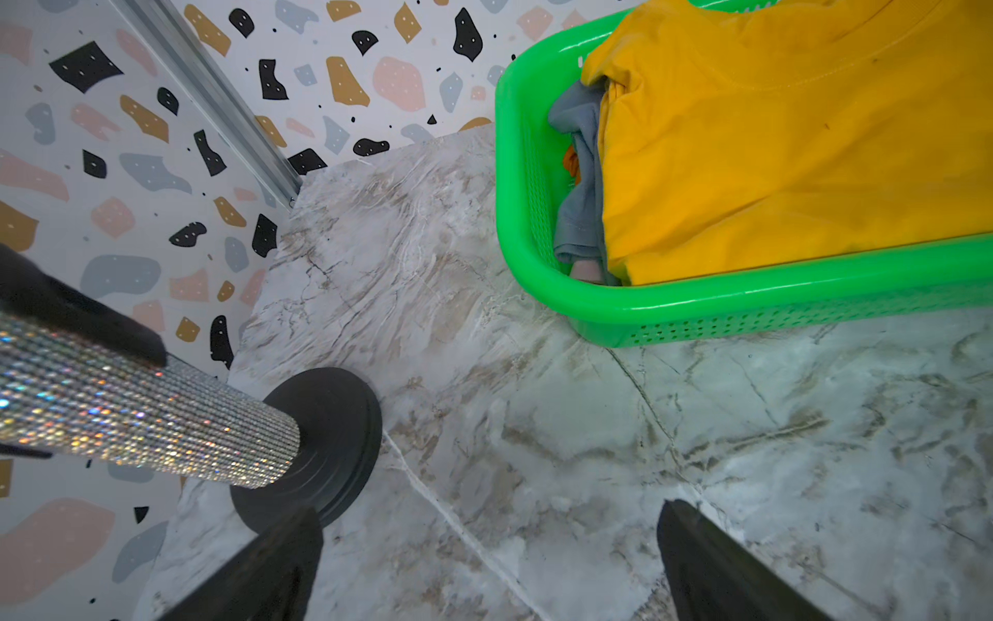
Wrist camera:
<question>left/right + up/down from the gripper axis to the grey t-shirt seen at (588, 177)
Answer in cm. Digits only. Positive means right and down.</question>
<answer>(7.0, -6.1)</answer>
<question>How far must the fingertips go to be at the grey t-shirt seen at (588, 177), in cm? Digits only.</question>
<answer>22.3</answer>
